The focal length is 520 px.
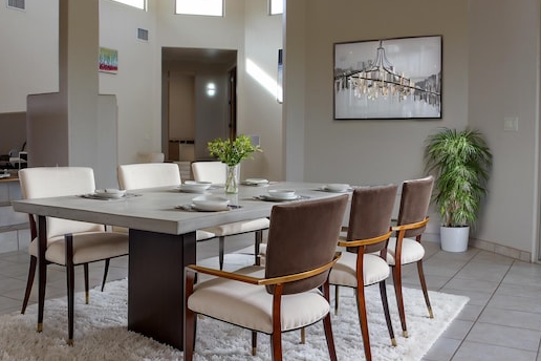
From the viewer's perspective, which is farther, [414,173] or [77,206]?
[414,173]

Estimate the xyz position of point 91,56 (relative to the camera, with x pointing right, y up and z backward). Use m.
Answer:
(-1.82, 1.26, -5.24)

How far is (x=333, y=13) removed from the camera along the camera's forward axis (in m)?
6.17

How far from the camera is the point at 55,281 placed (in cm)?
391

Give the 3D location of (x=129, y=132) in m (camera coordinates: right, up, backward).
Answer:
(-2.69, 0.91, -9.85)

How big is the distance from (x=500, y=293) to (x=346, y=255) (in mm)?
1701

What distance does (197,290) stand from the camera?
7.04ft

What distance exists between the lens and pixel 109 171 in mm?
5815

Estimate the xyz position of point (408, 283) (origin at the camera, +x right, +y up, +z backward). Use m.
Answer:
(1.05, -0.79, -4.00)

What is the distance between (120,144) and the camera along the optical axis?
31.7 ft

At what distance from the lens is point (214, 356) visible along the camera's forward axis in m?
2.55

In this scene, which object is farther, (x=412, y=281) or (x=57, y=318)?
(x=412, y=281)

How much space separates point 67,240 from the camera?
270 centimetres

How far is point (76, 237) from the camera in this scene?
9.84 feet

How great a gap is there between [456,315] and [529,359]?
2.20ft

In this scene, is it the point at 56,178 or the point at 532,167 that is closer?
the point at 56,178

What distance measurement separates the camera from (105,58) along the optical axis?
925 centimetres

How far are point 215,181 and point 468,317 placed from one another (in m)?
2.16

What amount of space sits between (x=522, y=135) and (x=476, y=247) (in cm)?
130

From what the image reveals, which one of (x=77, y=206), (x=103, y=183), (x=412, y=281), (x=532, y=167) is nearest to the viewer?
(x=77, y=206)

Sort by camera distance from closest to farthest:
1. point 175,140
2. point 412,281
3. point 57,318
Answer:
1. point 57,318
2. point 412,281
3. point 175,140

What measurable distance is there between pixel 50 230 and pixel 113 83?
687 cm

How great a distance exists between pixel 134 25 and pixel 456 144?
22.4 ft
